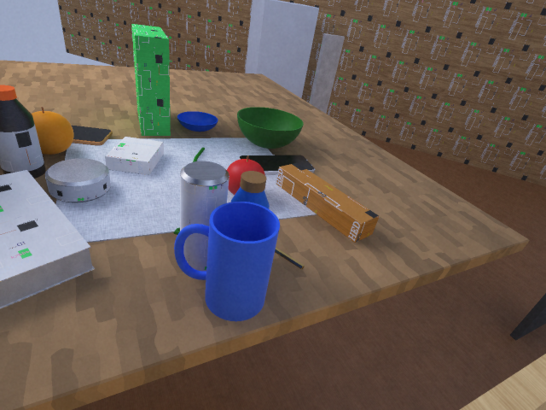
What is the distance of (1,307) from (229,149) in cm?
49.5

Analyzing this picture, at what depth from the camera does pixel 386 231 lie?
1.831 ft

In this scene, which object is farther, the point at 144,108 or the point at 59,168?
the point at 144,108

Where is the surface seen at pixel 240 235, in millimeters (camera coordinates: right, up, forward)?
(-38, -35, 384)

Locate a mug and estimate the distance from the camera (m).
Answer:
(235, 259), 0.315 m

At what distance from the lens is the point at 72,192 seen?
478 mm

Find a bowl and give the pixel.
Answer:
(197, 120)

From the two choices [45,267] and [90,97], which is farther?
[90,97]

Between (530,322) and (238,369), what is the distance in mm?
1378

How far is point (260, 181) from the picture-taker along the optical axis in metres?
0.380

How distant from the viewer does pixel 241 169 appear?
0.536 meters

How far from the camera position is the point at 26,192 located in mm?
441

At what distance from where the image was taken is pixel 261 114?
2.718ft

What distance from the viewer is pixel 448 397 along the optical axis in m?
1.331

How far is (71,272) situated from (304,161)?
0.485 metres

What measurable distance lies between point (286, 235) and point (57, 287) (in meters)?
0.298

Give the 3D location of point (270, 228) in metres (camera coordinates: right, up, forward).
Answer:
(-0.002, -0.025, 0.358)

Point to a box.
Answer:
(152, 79)

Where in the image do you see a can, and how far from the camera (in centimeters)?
[199, 205], 35.5 centimeters

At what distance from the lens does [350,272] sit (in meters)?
0.459

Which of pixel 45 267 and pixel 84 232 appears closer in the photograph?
pixel 45 267
